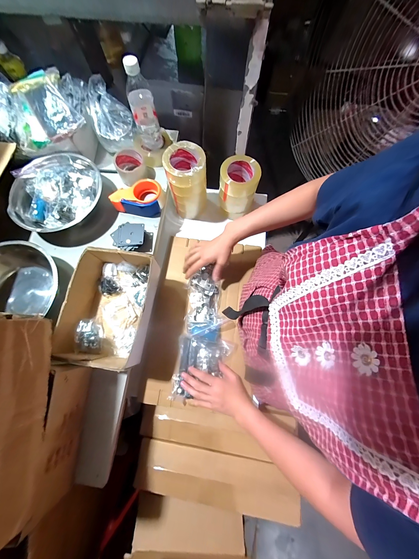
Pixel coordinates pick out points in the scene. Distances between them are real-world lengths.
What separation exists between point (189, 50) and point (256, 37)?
0.339m

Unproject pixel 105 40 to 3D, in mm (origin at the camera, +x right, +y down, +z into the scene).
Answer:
(-372, -855, 708)

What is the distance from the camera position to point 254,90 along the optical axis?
53.3cm

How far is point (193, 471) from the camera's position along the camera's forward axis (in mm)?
523

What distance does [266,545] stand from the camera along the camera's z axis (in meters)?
1.008

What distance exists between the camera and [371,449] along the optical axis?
0.180m

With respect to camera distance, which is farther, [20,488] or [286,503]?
[286,503]

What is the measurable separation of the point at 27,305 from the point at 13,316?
0.933ft

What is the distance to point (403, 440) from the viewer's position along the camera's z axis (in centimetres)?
16.1

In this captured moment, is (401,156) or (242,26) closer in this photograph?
(401,156)

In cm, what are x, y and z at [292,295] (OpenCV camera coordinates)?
(10.8, 2.2, 25.8)

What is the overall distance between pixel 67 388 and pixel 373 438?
0.472 meters

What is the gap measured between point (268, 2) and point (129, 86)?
335mm

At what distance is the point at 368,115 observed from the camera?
54.5cm

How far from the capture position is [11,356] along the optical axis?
0.291 meters

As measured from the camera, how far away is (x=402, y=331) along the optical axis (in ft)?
0.571

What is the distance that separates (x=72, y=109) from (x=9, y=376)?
65.1 centimetres

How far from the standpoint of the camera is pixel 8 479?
0.917 ft

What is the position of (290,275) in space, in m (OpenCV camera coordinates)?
(0.107, -0.005, 0.263)

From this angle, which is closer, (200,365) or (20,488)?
(20,488)

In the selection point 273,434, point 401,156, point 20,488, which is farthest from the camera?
point 273,434

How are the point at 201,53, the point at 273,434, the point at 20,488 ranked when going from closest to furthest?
the point at 20,488, the point at 273,434, the point at 201,53

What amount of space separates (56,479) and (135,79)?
2.767 feet
